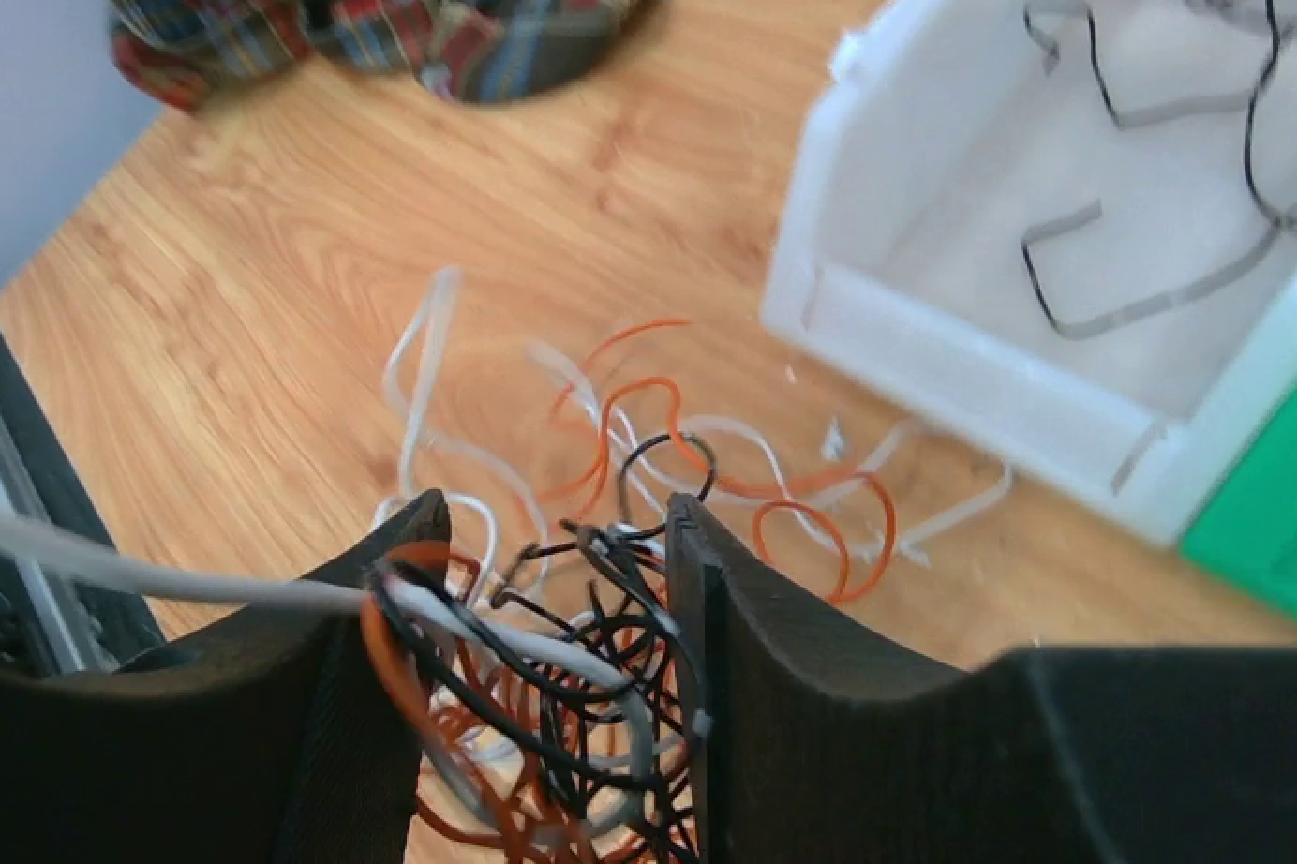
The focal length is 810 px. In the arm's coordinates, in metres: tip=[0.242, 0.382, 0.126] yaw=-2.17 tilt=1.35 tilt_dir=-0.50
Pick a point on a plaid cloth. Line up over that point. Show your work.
Plaid cloth: at (497, 30)
Going straight down, the gripper lands at: (722, 632)
Offset right in the image ≈ -0.081 m
Offset up in the image ≈ 0.276 m
Image right, in the arm's axes = (cos(yaw), sin(yaw)) = (cos(-2.17), sin(-2.17)) = (-0.564, -0.826)
Image up, in the arm's axes = (-sin(yaw), cos(yaw)) = (0.826, -0.564)
Move = offset right × image right + offset up × image up = -0.081 × (-0.564, -0.826) + 0.276 × (0.826, -0.564) = (0.274, -0.089) m
Goal = tip + move = (0.242, 0.382) + (0.274, -0.089) = (0.516, 0.293) m
Distance to move = √(0.274² + (-0.089)²) = 0.288 m
Lined up already (within 0.02 m)? 0.288 ≥ 0.02, so no
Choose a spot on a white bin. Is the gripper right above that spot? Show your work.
White bin: at (960, 147)
Going straight down, the gripper lands at: (722, 632)
Offset right in the image ≈ 0.095 m
Offset up in the image ≈ 0.148 m
Image right, in the arm's axes = (cos(yaw), sin(yaw)) = (cos(-2.17), sin(-2.17)) = (-0.564, -0.826)
Image up, in the arm's axes = (-sin(yaw), cos(yaw)) = (0.826, -0.564)
Move = offset right × image right + offset up × image up = 0.095 × (-0.564, -0.826) + 0.148 × (0.826, -0.564) = (0.069, -0.162) m
Goal = tip + move = (0.242, 0.382) + (0.069, -0.162) = (0.311, 0.220) m
Distance to move = √(0.069² + (-0.162)²) = 0.176 m
Lined up (within 0.02 m)? 0.176 ≥ 0.02, so no
